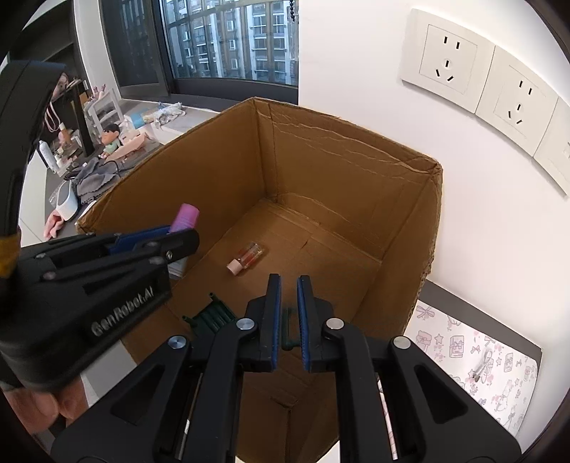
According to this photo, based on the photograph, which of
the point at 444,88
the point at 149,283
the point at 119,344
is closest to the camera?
the point at 149,283

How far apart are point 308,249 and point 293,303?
98 mm

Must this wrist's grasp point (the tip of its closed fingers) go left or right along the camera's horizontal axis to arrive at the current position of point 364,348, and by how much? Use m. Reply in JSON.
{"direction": "right", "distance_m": 0.025}

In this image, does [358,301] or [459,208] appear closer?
[459,208]

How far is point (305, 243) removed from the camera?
1.240 ft

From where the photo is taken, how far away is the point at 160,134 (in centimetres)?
59.7

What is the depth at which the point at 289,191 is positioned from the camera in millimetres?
396

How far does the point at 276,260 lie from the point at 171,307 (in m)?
0.20

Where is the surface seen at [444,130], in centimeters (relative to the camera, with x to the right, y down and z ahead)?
(16.9, -10.1, 17.4)

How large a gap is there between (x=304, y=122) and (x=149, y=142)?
0.67 meters

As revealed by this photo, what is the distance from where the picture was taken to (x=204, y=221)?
0.33 m

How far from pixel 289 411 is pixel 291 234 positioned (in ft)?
0.95

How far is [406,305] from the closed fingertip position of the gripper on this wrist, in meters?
0.07

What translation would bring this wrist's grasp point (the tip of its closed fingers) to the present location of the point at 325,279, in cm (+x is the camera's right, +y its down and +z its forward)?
(6.0, 5.0, 20.9)

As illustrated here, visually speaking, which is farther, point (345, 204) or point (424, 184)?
point (345, 204)

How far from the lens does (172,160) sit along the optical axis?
0.765ft

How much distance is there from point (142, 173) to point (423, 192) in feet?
1.05

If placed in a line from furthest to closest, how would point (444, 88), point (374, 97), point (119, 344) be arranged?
point (119, 344)
point (374, 97)
point (444, 88)

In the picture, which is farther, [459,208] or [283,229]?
[283,229]

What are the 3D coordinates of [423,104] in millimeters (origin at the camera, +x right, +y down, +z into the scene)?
(142, -126, 171)

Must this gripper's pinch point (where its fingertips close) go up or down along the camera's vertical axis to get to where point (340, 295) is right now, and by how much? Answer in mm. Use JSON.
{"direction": "down", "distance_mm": 72}

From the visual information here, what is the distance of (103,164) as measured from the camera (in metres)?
0.57

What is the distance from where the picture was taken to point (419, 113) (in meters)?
0.18

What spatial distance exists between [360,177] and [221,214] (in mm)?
229

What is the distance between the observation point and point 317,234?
387 mm

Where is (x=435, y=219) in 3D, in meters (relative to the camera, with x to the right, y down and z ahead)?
(0.114, -0.004, 0.141)

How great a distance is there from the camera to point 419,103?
0.568 ft
